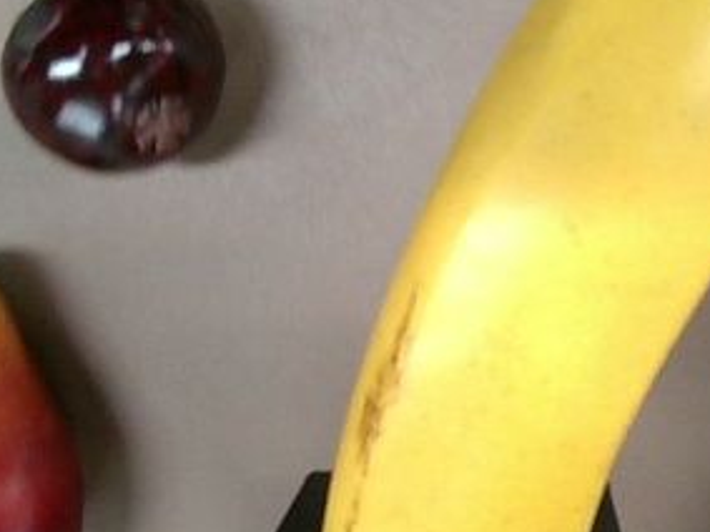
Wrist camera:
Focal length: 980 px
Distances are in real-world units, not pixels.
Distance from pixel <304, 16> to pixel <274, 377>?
11.7 cm
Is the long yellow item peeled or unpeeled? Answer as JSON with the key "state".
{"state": "unpeeled"}
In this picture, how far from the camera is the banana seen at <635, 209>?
10.0 cm
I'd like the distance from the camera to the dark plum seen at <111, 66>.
27.3 cm
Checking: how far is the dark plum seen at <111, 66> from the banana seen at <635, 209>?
20.2 cm
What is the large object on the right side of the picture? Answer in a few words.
A yellow banana
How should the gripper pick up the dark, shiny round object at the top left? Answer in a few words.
Gently, so it doesn't roll away
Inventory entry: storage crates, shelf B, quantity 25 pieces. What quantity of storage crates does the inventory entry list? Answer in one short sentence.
The entry lists 25 pieces.
